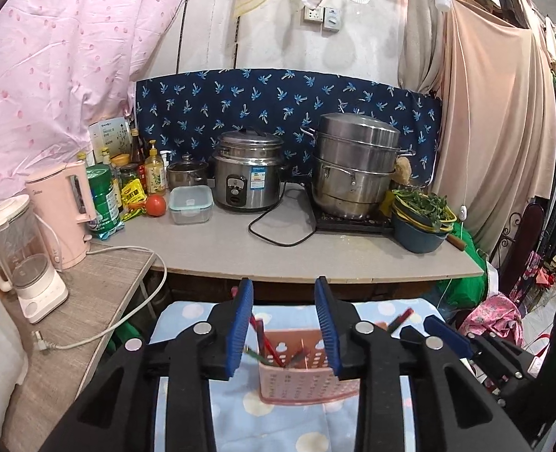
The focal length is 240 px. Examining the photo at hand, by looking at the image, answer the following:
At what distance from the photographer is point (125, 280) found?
440 millimetres

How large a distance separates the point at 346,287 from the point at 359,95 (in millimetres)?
788

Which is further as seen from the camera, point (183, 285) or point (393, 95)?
point (393, 95)

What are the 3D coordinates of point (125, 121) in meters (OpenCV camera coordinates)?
(-0.735, -0.496, 0.878)

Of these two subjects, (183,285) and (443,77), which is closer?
(183,285)

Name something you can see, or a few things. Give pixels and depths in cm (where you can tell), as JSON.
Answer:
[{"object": "blender", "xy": [25, 256]}, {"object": "blue dotted cloth", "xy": [275, 429]}, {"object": "pink kettle", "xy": [63, 210]}, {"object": "grey counter", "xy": [321, 256], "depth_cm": 64.4}, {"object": "steel steamer pot", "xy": [355, 168], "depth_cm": 65.3}, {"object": "rice cooker", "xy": [248, 179], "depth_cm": 75.1}]

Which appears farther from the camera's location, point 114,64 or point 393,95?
point 393,95

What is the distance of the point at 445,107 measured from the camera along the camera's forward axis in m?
0.779

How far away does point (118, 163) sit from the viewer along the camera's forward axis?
772mm

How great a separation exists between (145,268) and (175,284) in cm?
19.9

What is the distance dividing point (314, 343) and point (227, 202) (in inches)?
22.98

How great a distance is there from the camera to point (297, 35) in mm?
828

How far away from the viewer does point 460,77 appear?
2.143 ft

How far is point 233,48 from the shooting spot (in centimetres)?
85.2

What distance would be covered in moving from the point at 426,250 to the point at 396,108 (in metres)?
0.656

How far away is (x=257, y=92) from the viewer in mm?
868

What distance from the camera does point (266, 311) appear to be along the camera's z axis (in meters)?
0.500

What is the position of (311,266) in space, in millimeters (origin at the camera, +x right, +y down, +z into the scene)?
(85, 105, 599)
